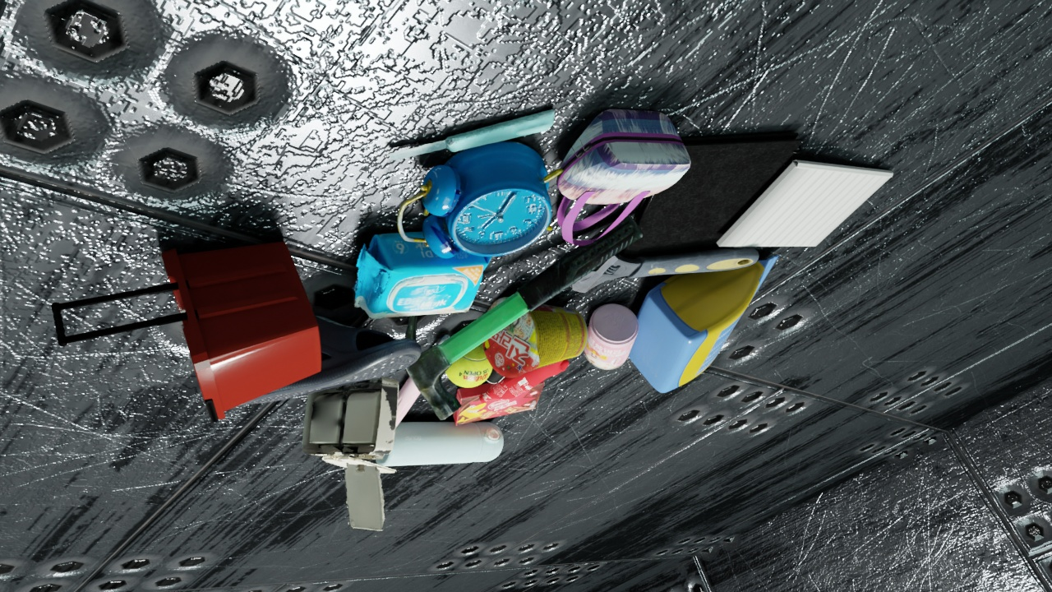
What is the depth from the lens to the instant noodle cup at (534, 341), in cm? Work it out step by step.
Edges: (485, 355), (585, 322)
Actual size across the line of sight ≈ 13.5 cm
Apparent size = sqrt((585 - 485)^2 + (355 - 322)^2) = 105 px
Focal length ≈ 750 px
Depth = focal length * actual size / apparent size = 750 * 13.5 / 105 = 96.4 cm
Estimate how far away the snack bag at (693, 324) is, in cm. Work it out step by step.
Edges: (774, 258), (655, 389)
Actual size across the line of sight ≈ 25.1 cm
Apparent size = sqrt((774 - 655)^2 + (389 - 258)^2) = 177 px
Depth = focal length * actual size / apparent size = 750 * 25.1 / 177 = 106.4 cm
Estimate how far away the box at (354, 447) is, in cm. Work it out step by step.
Edges: (363, 382), (354, 529)
Actual size across the line of sight ≈ 18.6 cm
Apparent size = sqrt((363 - 354)^2 + (529 - 382)^2) = 147 px
Depth = focal length * actual size / apparent size = 750 * 18.6 / 147 = 94.9 cm
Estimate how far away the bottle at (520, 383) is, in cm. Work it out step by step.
Edges: (482, 395), (566, 368)
Actual size across the line of sight ≈ 12.8 cm
Apparent size = sqrt((566 - 482)^2 + (395 - 368)^2) = 88 px
Depth = focal length * actual size / apparent size = 750 * 12.8 / 88 = 109.1 cm
